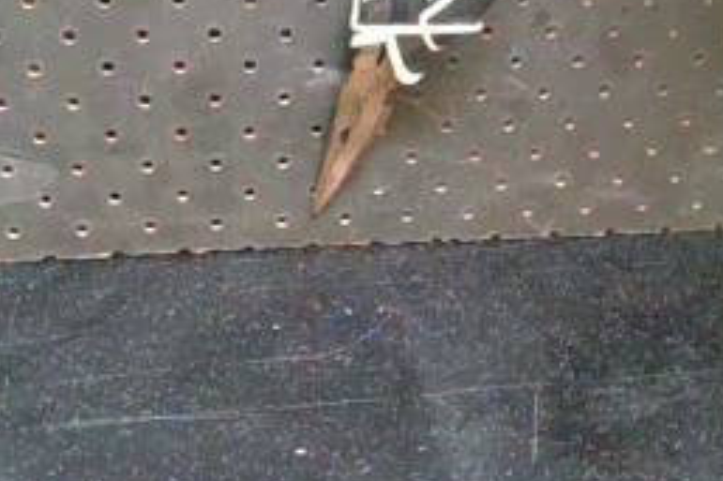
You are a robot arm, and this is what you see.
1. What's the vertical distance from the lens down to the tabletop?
23.3 centimeters.
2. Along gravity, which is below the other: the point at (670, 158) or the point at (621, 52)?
The point at (670, 158).
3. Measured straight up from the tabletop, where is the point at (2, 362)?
0.0 centimeters.
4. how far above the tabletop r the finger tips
15.3 centimeters.
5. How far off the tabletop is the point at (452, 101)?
6.1 centimeters.
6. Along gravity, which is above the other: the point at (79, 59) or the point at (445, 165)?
The point at (79, 59).
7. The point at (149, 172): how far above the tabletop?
3.5 centimeters.
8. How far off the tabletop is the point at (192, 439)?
0.0 centimeters.
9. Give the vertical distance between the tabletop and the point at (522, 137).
4.6 centimeters.
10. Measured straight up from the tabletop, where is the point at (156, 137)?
4.9 centimeters.
